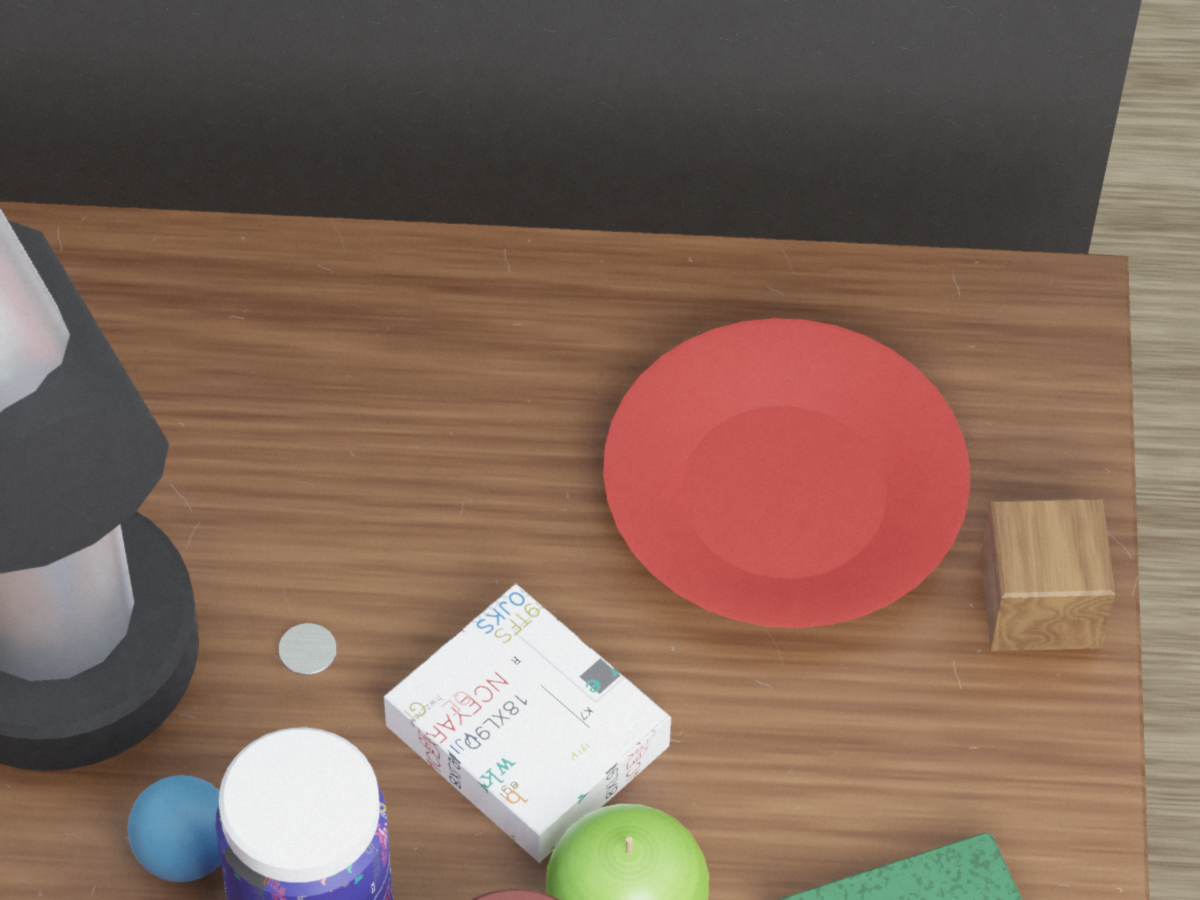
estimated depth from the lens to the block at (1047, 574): 1.55 meters
